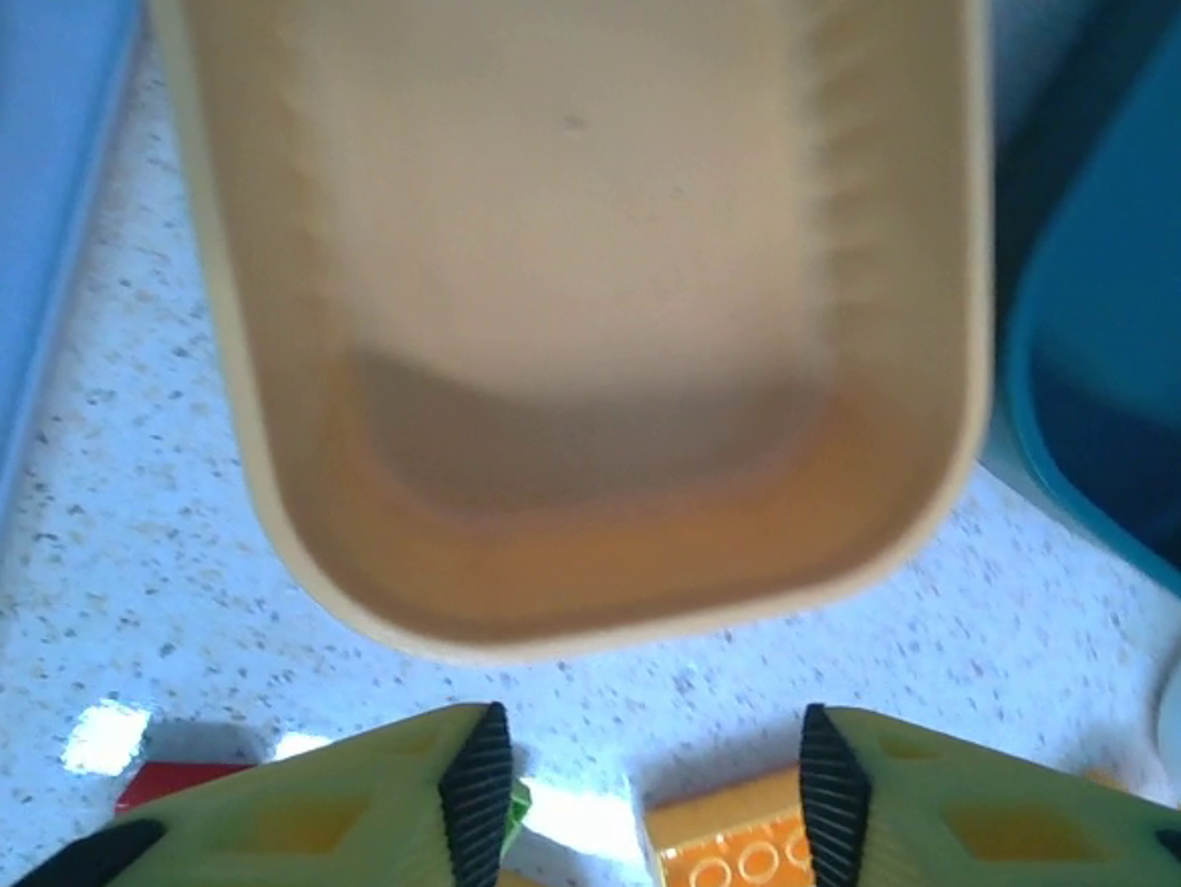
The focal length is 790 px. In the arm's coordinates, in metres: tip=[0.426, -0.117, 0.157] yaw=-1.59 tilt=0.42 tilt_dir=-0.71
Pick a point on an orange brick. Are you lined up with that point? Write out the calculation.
Orange brick: at (736, 871)
Going straight down, the gripper lands at: (524, 505)
Error right in the picture ≈ 0.060 m
Error up in the picture ≈ -0.117 m
Picture right, in the arm's axes = (cos(yaw), sin(yaw)) = (cos(-1.59), sin(-1.59)) = (-0.019, -1.000)
Picture up, in the arm's axes = (-sin(yaw), cos(yaw)) = (1.000, -0.019)
Move = error right × picture right + error up × picture up = 0.060 × (-0.019, -1.000) + (-0.117) × (1.000, -0.019) = (-0.118, -0.058) m
New position = tip + move = (0.426, -0.117) + (-0.118, -0.058) = (0.308, -0.175) m
Length of the move = √((-0.118)² + (-0.058)²) = 0.131 m
Lined up (within 0.02 m)? 0.131 ≥ 0.02, so no
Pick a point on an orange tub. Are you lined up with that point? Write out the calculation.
Orange tub: at (585, 277)
Going straight down, the gripper lands at: (524, 505)
Error right in the picture ≈ 0.018 m
Error up in the picture ≈ 0.064 m
Picture right, in the arm's axes = (cos(yaw), sin(yaw)) = (cos(-1.59), sin(-1.59)) = (-0.019, -1.000)
Picture up, in the arm's axes = (-sin(yaw), cos(yaw)) = (1.000, -0.019)
Move = error right × picture right + error up × picture up = 0.018 × (-0.019, -1.000) + 0.064 × (1.000, -0.019) = (0.064, -0.019) m
New position = tip + move = (0.426, -0.117) + (0.064, -0.019) = (0.490, -0.136) m
Length of the move = √(0.064² + (-0.019)²) = 0.067 m
Lined up (within 0.02 m)? 0.067 ≥ 0.02, so no
